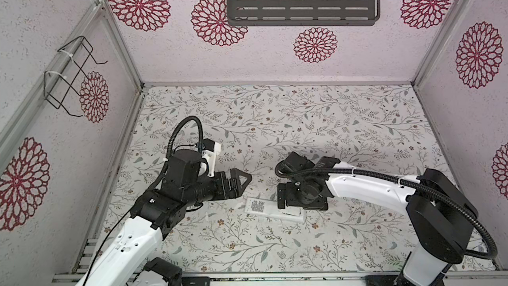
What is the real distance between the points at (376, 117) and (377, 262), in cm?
52.1
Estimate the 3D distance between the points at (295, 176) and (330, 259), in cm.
28.9
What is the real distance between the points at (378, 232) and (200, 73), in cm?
87.1
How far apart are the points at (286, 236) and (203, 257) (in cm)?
23.7
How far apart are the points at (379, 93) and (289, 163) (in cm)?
68.8
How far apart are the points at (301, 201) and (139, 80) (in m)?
0.87
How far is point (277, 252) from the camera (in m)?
0.82
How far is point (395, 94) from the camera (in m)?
1.21
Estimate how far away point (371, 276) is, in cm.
77.0
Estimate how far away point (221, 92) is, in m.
1.21
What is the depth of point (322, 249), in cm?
82.6
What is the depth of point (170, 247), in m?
0.83
